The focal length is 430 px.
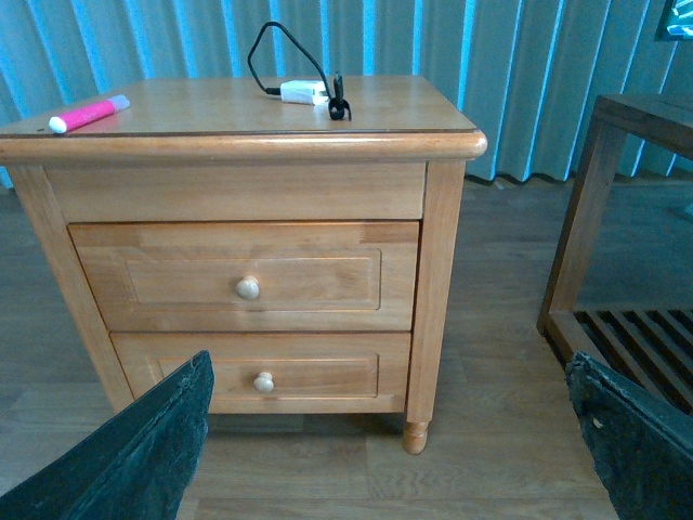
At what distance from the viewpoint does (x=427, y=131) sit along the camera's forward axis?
394mm

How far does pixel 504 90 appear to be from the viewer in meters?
1.524

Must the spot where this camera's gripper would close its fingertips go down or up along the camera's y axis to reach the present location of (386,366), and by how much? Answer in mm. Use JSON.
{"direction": "down", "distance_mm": 106}

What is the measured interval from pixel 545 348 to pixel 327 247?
59.6 centimetres

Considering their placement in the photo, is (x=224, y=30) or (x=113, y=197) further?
(x=224, y=30)

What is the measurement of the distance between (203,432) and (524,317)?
93.1cm

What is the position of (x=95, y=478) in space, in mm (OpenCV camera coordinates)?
(-36, 31, 62)

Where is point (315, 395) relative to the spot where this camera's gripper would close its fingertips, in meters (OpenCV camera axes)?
(-0.050, 0.153, 0.478)

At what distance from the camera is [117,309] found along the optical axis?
0.503m

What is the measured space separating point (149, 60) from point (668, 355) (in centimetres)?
163.9

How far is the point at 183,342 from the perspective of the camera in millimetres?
529

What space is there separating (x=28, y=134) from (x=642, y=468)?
19.77 inches

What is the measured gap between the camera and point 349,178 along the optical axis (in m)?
0.417

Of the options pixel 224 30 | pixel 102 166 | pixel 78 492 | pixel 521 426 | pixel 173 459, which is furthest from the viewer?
pixel 224 30

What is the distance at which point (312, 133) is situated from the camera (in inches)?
15.56

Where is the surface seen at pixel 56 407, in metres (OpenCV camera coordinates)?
(-0.501, 0.246, 0.737)

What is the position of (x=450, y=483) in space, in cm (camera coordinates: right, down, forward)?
(15.0, 31.4, 61.7)

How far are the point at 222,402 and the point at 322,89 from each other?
0.427 metres

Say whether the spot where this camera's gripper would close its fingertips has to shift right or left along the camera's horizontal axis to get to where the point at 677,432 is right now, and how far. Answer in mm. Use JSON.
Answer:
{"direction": "right", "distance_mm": 47}

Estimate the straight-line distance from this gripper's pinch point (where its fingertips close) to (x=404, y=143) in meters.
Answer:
0.322

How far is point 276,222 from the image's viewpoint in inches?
17.54

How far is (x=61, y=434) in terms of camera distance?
0.690 m

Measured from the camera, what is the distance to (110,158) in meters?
0.399

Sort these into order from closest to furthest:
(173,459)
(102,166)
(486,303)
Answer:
(173,459) < (102,166) < (486,303)

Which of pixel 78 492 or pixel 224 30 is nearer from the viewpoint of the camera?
pixel 78 492

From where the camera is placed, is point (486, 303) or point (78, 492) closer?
point (78, 492)

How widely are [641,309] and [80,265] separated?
3.312 ft
